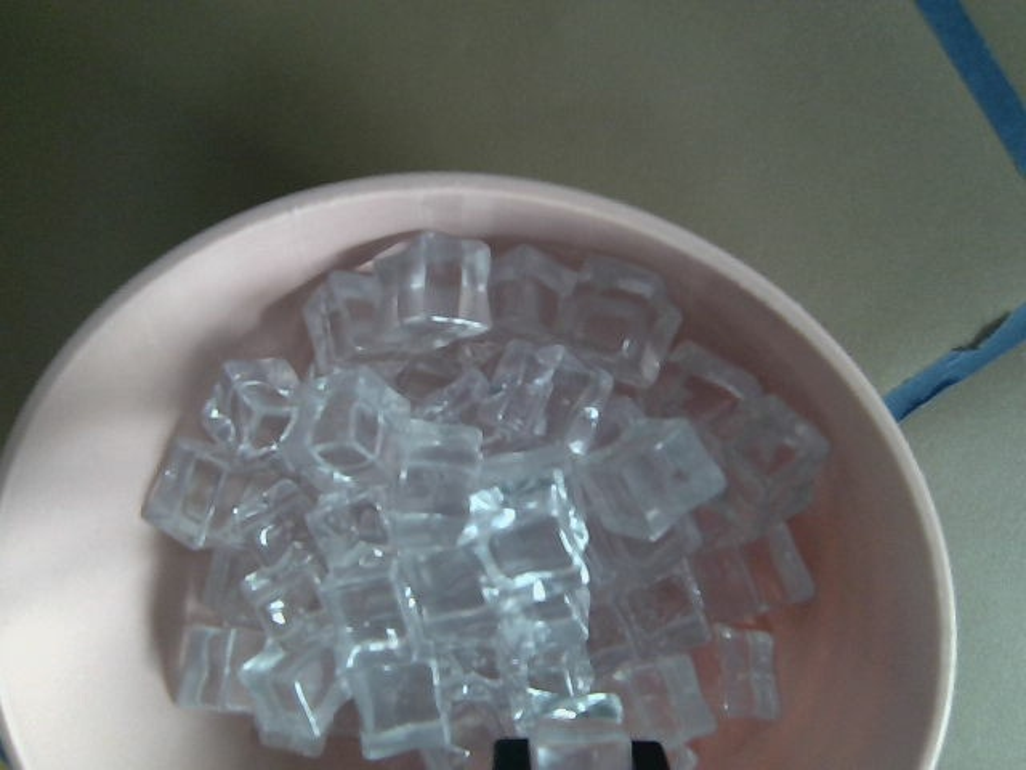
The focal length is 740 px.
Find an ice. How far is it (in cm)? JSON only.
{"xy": [433, 279], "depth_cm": 17.3}
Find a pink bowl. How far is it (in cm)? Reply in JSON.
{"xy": [93, 584], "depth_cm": 18.5}
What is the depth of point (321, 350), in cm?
18.8
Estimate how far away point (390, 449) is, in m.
0.179
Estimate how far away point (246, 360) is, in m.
0.197
